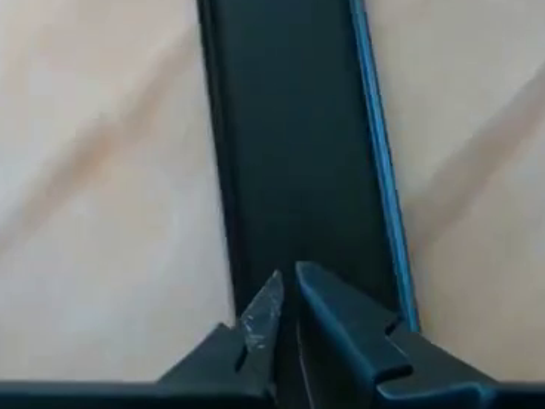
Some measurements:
**Question:** What's the depth of the surface at (256,233) in this frame?
A. 0.146m
B. 0.082m
C. 0.261m
**Answer:** A

**Question:** What's the camera depth reading for the surface at (360,218)?
A. 0.145m
B. 0.489m
C. 0.266m
**Answer:** A

**Question:** How far is the surface at (185,240) from where the picture was taken?
A. 0.148m
B. 0.295m
C. 0.074m
D. 0.586m
**Answer:** A

**Question:** How much distance separates the camera from the surface at (208,377)?
A. 0.058m
B. 0.036m
C. 0.093m
D. 0.022m
**Answer:** A

